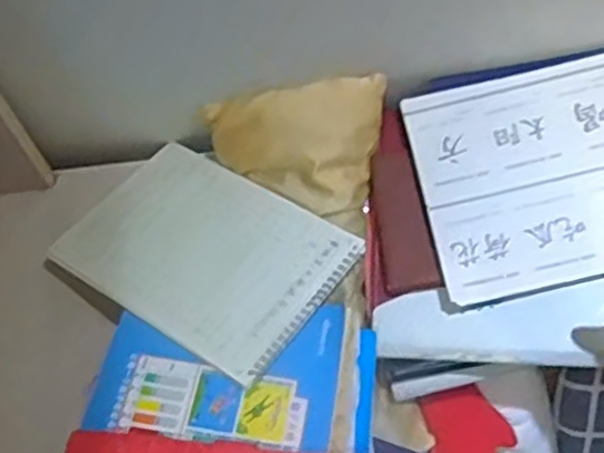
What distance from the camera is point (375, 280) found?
76.2cm

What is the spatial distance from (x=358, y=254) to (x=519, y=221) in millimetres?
159

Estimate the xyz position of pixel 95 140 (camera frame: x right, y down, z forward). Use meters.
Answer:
(-0.224, -0.094, 0.810)

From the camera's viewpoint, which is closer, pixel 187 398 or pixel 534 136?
pixel 187 398

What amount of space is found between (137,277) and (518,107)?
1.363ft

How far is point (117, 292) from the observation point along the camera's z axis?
71.6 cm

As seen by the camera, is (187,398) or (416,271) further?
(416,271)

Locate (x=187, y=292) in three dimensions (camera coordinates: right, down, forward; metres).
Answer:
(-0.110, 0.063, 0.708)

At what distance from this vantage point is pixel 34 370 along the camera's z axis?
753 mm

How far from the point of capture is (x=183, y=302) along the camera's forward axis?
27.70 inches

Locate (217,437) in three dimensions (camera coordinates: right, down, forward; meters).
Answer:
(-0.073, 0.183, 0.639)

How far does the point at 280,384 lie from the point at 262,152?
0.787ft

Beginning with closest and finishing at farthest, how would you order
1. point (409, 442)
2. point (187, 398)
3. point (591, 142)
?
1. point (187, 398)
2. point (591, 142)
3. point (409, 442)

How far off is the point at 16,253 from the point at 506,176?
0.52 meters

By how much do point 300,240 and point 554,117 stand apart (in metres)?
0.28

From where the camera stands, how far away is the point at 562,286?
721mm

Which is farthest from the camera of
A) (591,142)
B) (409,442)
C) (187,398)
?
(409,442)

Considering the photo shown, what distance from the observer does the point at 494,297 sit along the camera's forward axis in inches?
28.25

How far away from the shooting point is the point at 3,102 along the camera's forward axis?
66.6 centimetres

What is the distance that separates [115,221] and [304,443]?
30.9cm

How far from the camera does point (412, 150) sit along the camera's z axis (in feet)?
2.51

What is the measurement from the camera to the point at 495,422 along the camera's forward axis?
86.9cm

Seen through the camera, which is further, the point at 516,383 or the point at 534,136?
the point at 516,383
